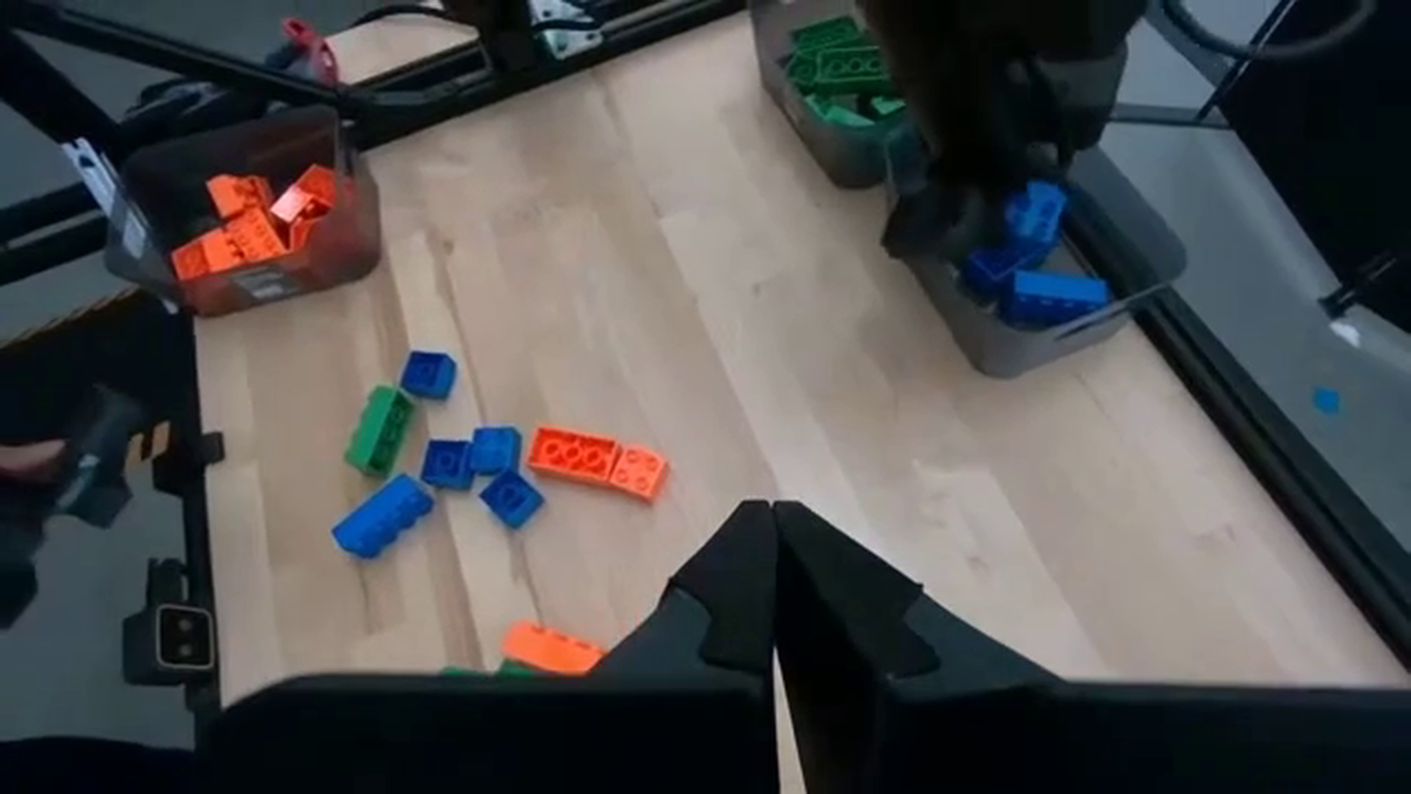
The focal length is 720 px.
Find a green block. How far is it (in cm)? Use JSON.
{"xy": [375, 448], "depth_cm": 53.3}
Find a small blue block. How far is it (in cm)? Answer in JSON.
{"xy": [512, 497], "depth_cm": 51.7}
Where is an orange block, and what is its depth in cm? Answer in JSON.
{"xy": [541, 647], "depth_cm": 46.0}
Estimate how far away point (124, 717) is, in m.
0.49
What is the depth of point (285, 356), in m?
0.61
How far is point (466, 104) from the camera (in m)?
0.70
